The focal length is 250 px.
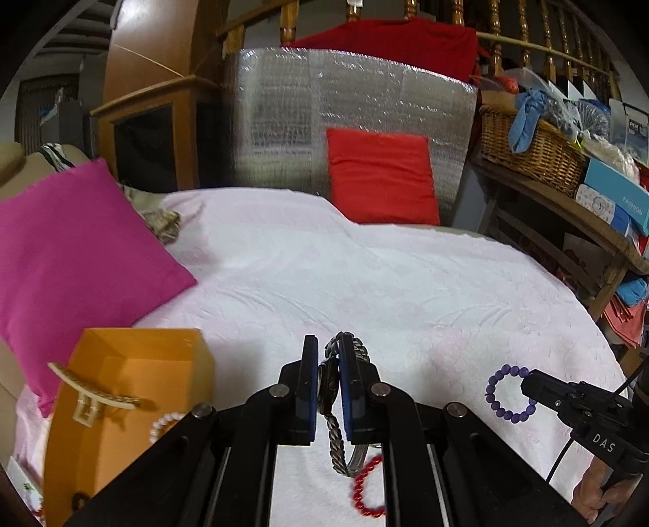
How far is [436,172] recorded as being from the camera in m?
0.924

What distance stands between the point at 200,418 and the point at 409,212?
833 mm

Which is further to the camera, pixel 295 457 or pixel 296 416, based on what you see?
pixel 295 457

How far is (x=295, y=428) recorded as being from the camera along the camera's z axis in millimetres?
68

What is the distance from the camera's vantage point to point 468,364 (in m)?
0.291

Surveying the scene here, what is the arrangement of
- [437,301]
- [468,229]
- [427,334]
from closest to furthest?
[427,334]
[437,301]
[468,229]

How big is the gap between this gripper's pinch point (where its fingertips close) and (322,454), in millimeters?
156

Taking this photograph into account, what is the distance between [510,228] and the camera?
3.046ft

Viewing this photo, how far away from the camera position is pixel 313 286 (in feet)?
1.405

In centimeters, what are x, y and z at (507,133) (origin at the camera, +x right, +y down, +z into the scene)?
(60.8, -48.3, 55.1)

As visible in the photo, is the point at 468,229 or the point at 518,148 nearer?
the point at 518,148

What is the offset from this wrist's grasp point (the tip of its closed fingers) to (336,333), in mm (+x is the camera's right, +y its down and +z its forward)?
(17, 41, 205)

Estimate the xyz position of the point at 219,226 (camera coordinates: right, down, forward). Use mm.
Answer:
(-229, -115, 505)

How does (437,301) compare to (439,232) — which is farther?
(439,232)

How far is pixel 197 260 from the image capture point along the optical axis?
1.616 feet

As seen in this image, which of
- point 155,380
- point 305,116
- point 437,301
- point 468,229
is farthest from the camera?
point 468,229

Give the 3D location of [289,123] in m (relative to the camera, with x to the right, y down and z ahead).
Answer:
(-0.129, -0.582, 0.796)

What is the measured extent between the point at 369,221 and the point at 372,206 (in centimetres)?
5.3

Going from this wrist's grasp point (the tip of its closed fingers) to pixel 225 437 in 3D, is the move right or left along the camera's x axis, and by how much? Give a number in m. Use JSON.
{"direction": "left", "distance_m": 0.032}

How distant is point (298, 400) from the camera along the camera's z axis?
0.261ft

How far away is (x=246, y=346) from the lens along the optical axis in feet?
1.009

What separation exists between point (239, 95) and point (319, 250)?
71.5cm

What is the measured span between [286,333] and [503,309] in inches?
15.71

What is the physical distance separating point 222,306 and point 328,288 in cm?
17.7

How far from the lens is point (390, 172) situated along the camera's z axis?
78.5 centimetres

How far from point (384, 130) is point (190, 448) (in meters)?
1.025

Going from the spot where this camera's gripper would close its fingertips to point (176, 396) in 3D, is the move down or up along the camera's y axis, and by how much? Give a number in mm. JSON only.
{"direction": "down", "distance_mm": 103}
